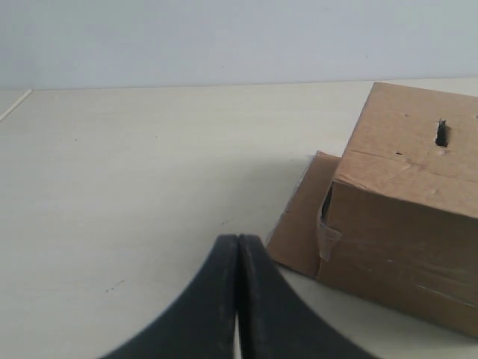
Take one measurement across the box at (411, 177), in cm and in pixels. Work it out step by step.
Real size ~ 21.5 cm
Edges: (369, 300), (441, 92)
Size in the image = sqrt((441 - 369)**2 + (300 - 92)**2) = 220 px
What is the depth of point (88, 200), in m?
0.419
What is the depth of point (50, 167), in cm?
47.4
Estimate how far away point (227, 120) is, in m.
0.565
